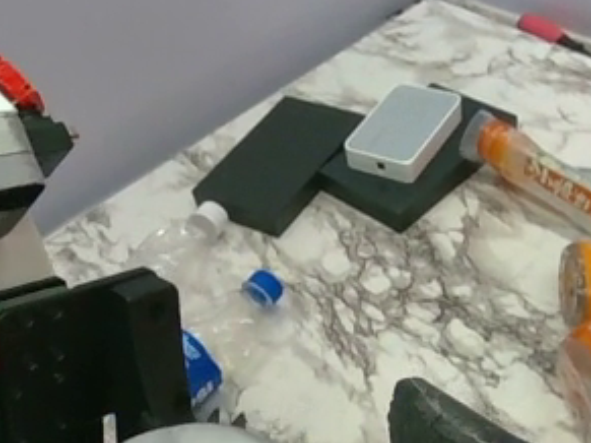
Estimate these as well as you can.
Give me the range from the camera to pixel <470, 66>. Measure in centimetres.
It's roughly 87.1 centimetres from the lens.

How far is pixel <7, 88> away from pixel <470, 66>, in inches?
I'd say 28.2 inches.

